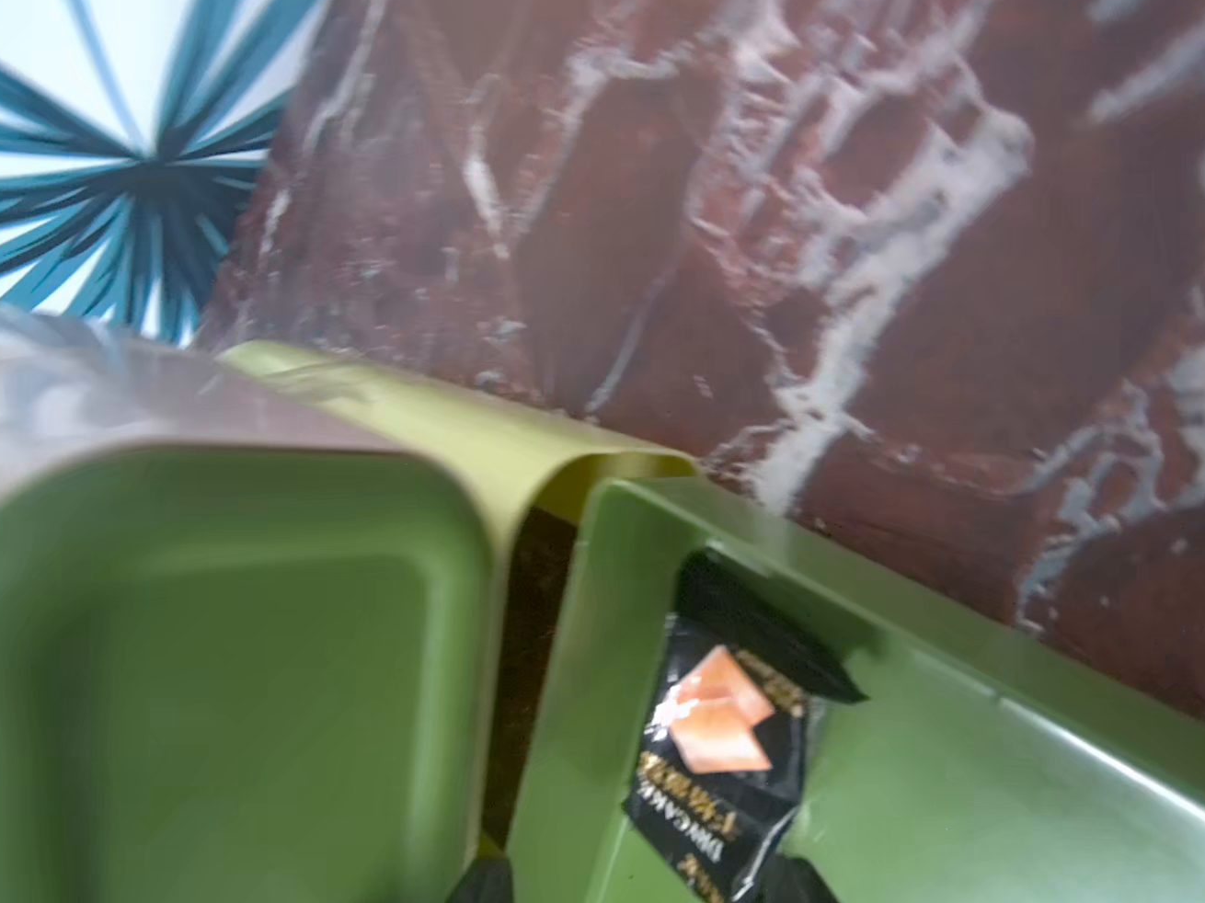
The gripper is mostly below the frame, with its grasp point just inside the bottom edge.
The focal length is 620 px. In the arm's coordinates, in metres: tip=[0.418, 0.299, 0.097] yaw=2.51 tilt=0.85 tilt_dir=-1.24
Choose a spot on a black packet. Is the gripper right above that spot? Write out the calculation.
Black packet: at (751, 679)
Spot straight below the gripper: (841, 762)
Gap right in the picture ≈ -0.014 m
Gap up in the picture ≈ 0.019 m
Picture right, in the arm's axes = (cos(yaw), sin(yaw)) = (cos(2.51), sin(2.51)) = (-0.807, 0.590)
Picture up, in the arm's axes = (-sin(yaw), cos(yaw)) = (-0.590, -0.807)
Move = gap right * picture right + gap up * picture up = -0.014 * (-0.807, 0.590) + 0.019 * (-0.590, -0.807) = (0.000, -0.024) m
Goal = tip + move = (0.418, 0.299) + (0.000, -0.024) = (0.418, 0.275) m
Length of the move = sqrt(0.000^2 + (-0.024)^2) = 0.024 m
Lined up (within 0.02 m)? 0.024 >= 0.02, so no
